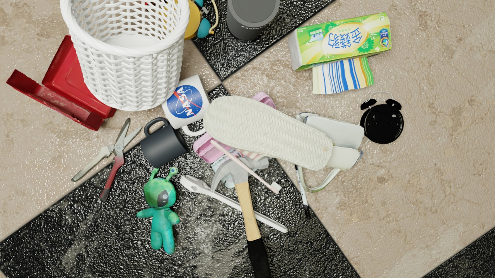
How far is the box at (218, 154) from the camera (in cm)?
79.4
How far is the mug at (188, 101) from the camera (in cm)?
75.5
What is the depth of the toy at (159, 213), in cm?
78.8
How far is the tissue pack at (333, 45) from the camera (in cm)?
75.3
